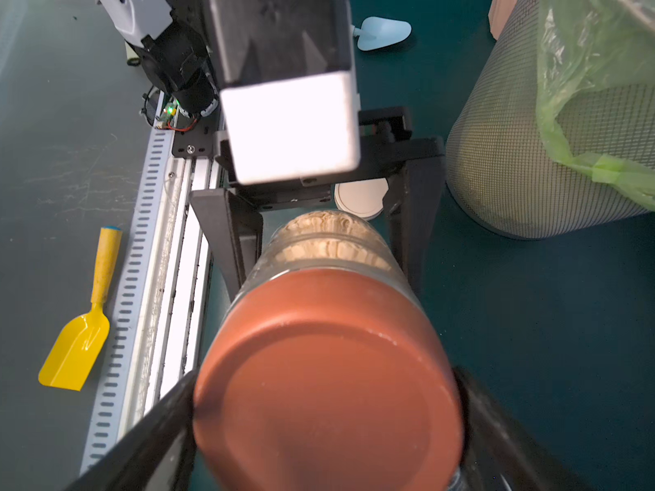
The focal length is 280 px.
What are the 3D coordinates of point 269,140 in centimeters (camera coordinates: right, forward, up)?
(-1.3, 6.1, 2.2)

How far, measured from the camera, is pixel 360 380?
7.6 cm

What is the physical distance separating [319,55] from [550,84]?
209 mm

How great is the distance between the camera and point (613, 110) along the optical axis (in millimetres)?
178

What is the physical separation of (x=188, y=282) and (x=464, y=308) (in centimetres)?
39.5

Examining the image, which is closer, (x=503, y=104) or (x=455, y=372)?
(x=455, y=372)

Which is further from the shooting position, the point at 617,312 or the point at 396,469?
the point at 617,312

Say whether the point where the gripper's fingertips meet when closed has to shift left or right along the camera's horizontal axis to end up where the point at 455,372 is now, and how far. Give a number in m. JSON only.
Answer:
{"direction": "right", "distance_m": 0.044}

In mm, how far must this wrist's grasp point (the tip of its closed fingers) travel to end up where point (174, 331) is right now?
371

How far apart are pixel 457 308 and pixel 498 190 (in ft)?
0.50

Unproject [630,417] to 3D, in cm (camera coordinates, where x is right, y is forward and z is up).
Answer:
(36.1, 35.5, -19.2)

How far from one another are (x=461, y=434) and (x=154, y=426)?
0.270 feet

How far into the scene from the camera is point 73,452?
35.8 centimetres

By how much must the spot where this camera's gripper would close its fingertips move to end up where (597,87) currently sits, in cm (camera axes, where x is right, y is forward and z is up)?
(16.9, 7.4, 13.7)

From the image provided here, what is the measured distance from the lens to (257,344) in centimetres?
7.4

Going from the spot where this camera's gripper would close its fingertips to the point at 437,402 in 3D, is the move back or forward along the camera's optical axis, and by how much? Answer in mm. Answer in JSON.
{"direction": "back", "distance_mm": 20}

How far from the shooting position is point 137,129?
0.47 metres

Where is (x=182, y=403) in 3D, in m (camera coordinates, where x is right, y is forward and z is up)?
(-0.042, 0.081, -0.043)

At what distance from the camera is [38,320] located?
0.40 m

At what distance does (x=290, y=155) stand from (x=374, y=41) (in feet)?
1.75

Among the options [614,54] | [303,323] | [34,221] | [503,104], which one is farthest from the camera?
[34,221]

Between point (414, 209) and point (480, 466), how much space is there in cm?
9.2

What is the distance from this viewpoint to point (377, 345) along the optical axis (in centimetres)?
7.3

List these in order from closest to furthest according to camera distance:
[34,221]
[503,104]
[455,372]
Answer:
[455,372] < [503,104] < [34,221]

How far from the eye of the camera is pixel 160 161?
1.472 feet

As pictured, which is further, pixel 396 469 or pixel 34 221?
pixel 34 221

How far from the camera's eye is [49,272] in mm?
413
